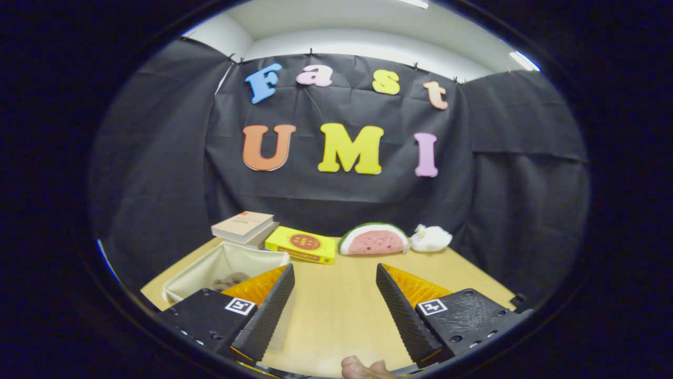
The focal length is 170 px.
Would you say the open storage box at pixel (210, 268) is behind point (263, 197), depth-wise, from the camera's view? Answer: No
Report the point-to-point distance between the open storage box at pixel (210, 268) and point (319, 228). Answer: 70.8 centimeters
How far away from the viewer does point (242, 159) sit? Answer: 90.8 centimeters
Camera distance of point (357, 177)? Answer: 94.2 centimeters
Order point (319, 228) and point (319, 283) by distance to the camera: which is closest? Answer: Point (319, 283)
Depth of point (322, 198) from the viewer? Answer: 93.7 centimeters
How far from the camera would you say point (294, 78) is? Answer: 86.8 centimeters
